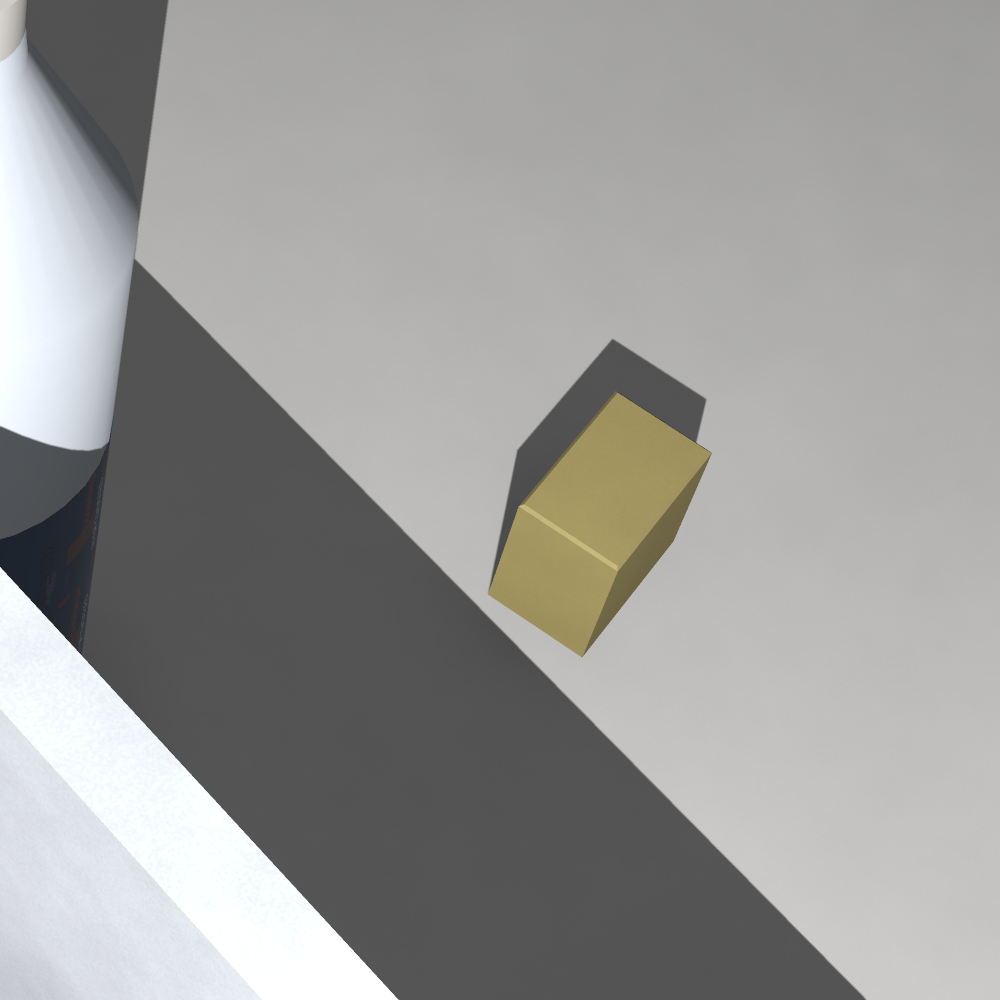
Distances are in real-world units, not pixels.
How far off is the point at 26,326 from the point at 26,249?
0.018 metres

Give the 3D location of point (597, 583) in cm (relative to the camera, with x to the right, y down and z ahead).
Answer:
(2.9, 2.5, 87.0)

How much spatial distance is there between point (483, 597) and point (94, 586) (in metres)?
0.121

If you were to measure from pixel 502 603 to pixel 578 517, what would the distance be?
0.175 feet

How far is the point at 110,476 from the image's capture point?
90.7 centimetres

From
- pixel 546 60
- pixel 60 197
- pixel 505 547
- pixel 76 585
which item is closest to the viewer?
pixel 60 197

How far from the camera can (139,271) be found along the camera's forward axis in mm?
954

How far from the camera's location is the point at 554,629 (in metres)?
0.900

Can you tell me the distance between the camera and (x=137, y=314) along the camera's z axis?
3.096ft

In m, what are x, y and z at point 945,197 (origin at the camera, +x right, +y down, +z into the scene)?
(0.160, -0.109, 1.039)

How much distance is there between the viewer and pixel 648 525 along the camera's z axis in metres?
0.870

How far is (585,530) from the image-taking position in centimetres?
86.5

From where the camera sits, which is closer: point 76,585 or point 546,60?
point 76,585

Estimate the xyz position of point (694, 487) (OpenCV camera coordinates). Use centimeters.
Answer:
(6.1, -0.4, 90.1)

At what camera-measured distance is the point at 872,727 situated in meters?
0.908

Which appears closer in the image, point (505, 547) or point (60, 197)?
point (60, 197)

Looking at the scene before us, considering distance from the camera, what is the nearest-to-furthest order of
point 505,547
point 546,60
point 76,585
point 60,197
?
point 60,197, point 76,585, point 505,547, point 546,60

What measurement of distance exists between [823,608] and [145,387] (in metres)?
0.230

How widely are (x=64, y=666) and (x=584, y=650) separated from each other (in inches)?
13.71

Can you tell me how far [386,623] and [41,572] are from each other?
184mm

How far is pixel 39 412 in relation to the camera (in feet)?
2.193

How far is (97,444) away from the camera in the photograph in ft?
2.334

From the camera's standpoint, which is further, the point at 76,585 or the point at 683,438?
the point at 683,438
